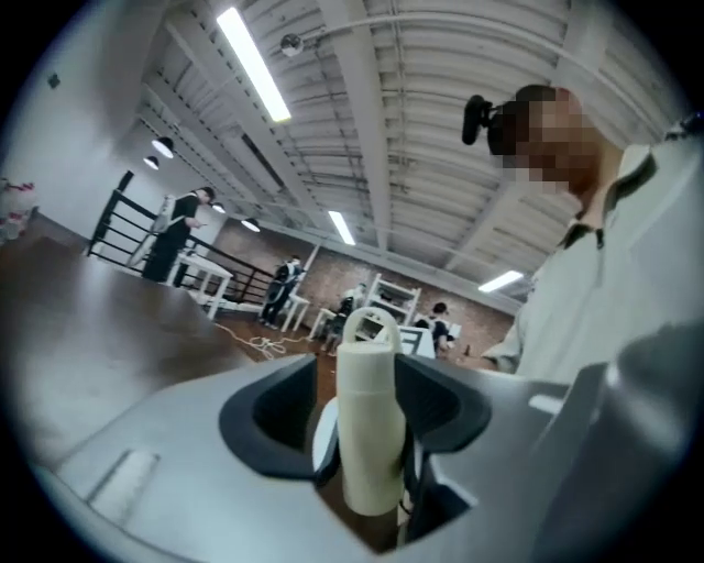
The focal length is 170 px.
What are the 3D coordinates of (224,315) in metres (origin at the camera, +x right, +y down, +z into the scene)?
(-2.164, 0.657, 2.390)

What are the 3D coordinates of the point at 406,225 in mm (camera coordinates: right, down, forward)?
(1090, -1018, 3166)

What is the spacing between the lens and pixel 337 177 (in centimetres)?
264.3

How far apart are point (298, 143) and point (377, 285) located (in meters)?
3.178

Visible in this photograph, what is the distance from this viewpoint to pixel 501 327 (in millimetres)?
3266

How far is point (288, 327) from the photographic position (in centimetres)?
349.7

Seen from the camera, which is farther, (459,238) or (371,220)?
(371,220)

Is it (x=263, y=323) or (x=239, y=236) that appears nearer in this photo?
(x=263, y=323)

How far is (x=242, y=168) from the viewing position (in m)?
3.268

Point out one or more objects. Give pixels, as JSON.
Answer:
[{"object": "bottle", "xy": [370, 429]}]

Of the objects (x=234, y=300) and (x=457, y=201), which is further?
(x=234, y=300)

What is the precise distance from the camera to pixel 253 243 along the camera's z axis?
5094 mm

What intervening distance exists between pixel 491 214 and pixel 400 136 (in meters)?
1.401

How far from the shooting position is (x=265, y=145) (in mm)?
2036

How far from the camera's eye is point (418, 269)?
160.04 inches

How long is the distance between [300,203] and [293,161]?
3.217 feet

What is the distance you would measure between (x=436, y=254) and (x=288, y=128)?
370.4 cm

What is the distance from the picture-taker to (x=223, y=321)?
215.3 centimetres
